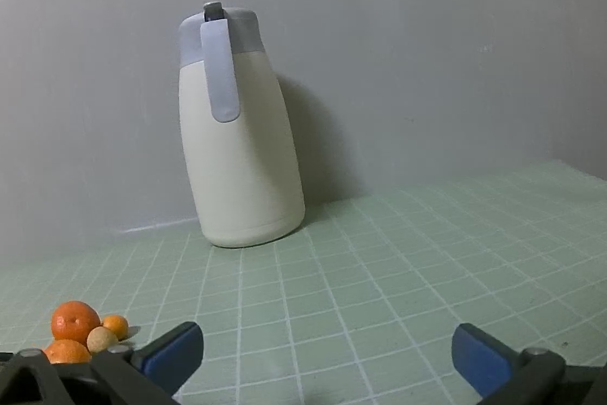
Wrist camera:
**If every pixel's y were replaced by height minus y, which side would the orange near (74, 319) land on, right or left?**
Left

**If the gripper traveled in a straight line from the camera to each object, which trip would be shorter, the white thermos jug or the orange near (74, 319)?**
The orange

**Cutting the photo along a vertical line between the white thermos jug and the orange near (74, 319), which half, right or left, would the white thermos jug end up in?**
Right

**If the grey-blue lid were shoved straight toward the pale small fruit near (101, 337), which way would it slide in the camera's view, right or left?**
Left

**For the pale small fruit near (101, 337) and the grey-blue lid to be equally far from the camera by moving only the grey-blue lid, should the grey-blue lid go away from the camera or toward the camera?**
Toward the camera

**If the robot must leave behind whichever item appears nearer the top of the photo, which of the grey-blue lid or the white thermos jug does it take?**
The white thermos jug

